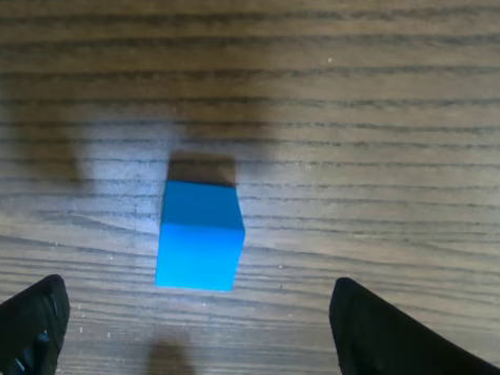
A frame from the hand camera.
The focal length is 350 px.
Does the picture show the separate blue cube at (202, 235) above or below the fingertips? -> above
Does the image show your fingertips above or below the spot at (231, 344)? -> above
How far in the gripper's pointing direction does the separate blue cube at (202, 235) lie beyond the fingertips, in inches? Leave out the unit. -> 0.5
